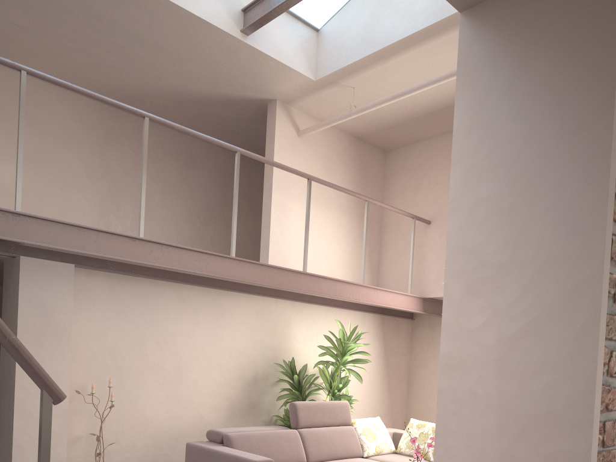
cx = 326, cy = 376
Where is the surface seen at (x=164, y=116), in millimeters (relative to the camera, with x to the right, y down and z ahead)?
(-1992, -3202, 6708)

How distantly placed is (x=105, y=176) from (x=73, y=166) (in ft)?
1.23

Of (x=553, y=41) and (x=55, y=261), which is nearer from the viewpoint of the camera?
(x=553, y=41)

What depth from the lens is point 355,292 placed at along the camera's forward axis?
601 cm

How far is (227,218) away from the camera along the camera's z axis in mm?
7755

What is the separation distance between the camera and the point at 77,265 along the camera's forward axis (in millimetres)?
4578

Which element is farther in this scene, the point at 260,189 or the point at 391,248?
the point at 260,189

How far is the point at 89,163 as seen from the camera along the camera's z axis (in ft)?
21.0

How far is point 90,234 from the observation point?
3.99 m

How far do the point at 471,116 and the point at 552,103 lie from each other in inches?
8.0

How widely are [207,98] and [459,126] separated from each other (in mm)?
5698

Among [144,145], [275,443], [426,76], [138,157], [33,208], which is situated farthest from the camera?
[138,157]

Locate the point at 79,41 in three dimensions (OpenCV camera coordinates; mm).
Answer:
(-2352, -3184, 5184)

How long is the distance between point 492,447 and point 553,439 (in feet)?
0.48

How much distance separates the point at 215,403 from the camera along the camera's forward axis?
5655 millimetres

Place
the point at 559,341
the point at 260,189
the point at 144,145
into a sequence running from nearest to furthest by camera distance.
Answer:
the point at 559,341
the point at 144,145
the point at 260,189

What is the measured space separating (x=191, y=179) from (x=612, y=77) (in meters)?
6.96

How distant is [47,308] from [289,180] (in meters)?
3.19

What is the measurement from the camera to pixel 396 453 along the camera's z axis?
5.95 metres

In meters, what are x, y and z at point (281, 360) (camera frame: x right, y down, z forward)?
(-0.52, -0.19, 6.24)

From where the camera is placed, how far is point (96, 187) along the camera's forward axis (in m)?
6.46

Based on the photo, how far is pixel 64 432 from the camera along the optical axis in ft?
14.6
